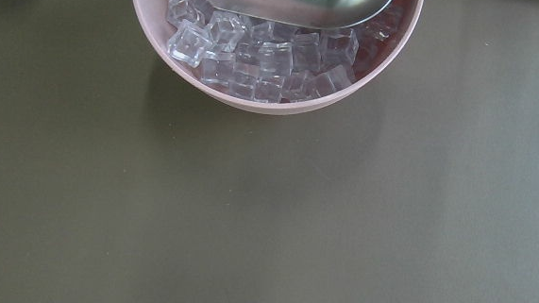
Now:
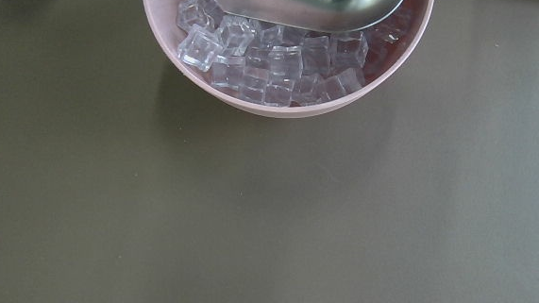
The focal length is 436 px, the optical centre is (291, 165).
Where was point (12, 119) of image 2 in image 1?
out of view
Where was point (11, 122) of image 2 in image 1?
out of view
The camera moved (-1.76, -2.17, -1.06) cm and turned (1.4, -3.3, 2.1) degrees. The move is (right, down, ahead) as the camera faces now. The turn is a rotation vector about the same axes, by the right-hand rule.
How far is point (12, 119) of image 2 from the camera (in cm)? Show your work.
In image 1: out of view, so can't triangulate
Depth ≈ 40.9 cm
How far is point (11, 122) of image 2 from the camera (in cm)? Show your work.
In image 1: out of view, so can't triangulate
Depth ≈ 40.9 cm
